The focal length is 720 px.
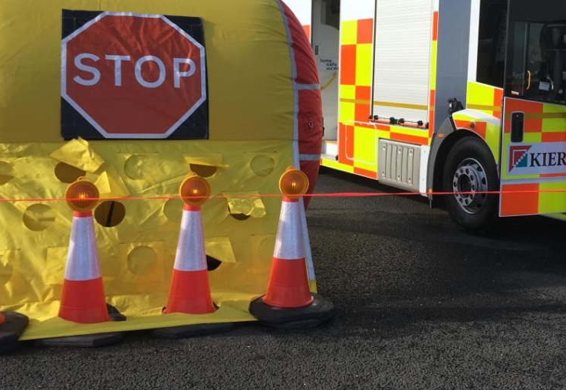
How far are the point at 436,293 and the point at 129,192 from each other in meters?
2.26

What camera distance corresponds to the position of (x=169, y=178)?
15.6 feet

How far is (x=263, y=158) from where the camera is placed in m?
5.02

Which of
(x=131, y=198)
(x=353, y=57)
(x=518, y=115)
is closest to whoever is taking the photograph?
(x=131, y=198)

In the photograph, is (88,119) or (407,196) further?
(407,196)

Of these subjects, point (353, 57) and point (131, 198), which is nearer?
point (131, 198)

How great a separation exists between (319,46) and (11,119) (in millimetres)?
5942

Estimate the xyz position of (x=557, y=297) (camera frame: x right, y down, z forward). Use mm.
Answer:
(1996, 752, 5160)

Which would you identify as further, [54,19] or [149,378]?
[54,19]

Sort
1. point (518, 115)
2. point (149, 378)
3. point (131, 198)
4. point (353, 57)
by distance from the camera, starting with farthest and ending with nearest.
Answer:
1. point (353, 57)
2. point (518, 115)
3. point (131, 198)
4. point (149, 378)

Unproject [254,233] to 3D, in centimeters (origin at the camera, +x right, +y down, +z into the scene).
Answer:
(-19, 25, 488)

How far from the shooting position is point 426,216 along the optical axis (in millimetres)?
7921

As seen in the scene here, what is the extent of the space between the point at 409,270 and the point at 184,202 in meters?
2.17

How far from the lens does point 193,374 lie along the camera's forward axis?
3.84m

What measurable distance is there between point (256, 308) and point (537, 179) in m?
2.78

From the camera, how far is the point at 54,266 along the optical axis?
14.8ft

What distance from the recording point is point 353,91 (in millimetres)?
8608

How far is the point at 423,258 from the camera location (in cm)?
617

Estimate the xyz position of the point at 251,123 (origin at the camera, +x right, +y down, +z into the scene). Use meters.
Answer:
(-0.22, -0.49, 5.00)

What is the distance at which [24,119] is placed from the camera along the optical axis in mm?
4598

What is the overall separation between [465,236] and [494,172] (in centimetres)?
94

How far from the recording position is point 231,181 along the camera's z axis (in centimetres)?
490

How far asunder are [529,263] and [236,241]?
2.73 metres
